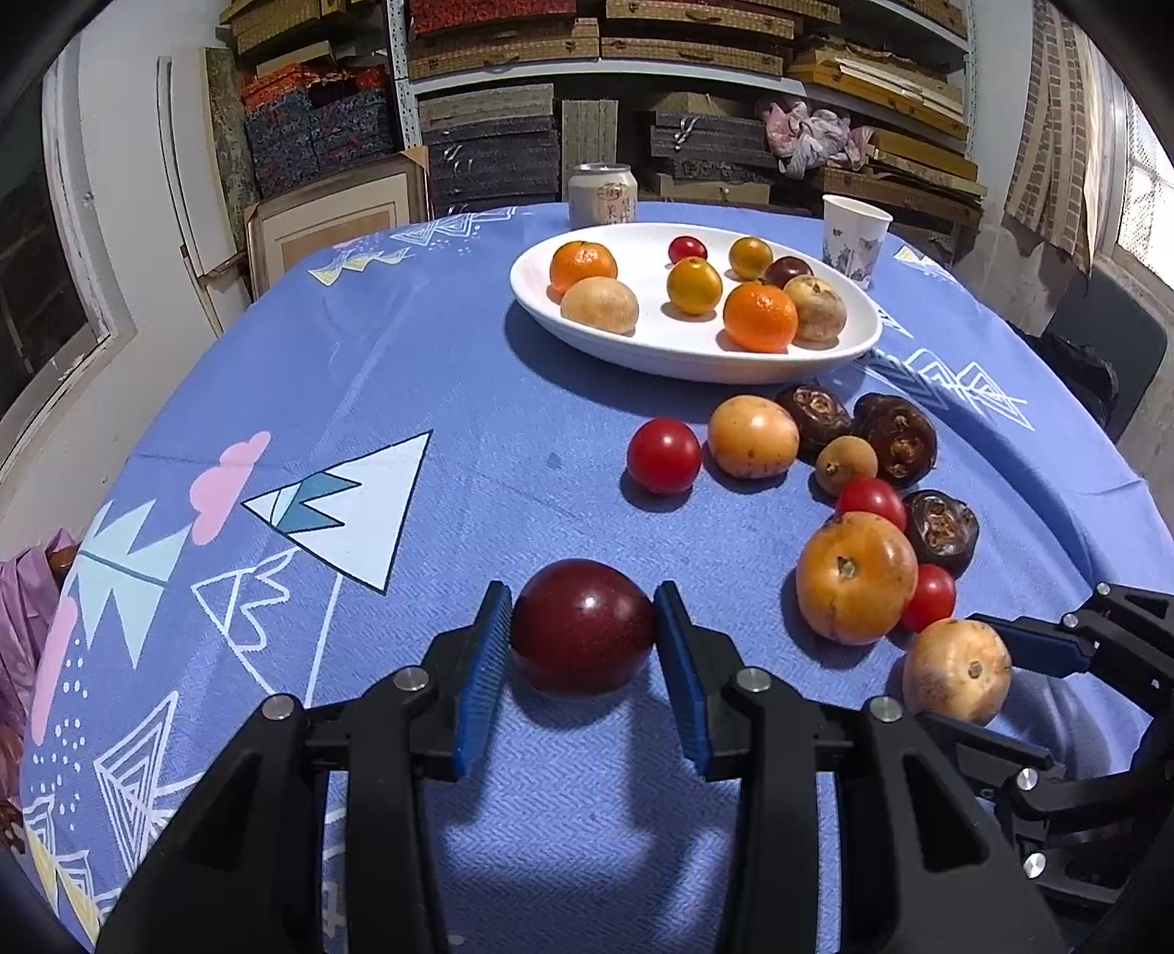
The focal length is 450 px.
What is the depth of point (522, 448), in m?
0.21
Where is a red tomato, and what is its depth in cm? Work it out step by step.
Location: (662, 452)
Opposite edges: (664, 417), (664, 494)
Size in pixels = 494 − 417 = 77 px
Actual size ≈ 3.0 cm
Distance = focal length × actual size ÷ size in pixels = 450 × 3.0 ÷ 77 = 17.5 cm
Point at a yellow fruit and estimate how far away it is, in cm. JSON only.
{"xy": [695, 282], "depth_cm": 26.2}
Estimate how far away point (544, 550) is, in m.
0.17
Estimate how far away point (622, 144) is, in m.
1.12
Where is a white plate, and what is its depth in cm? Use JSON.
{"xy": [642, 260], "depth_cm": 35.6}
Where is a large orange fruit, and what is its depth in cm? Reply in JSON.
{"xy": [577, 260], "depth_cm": 27.4}
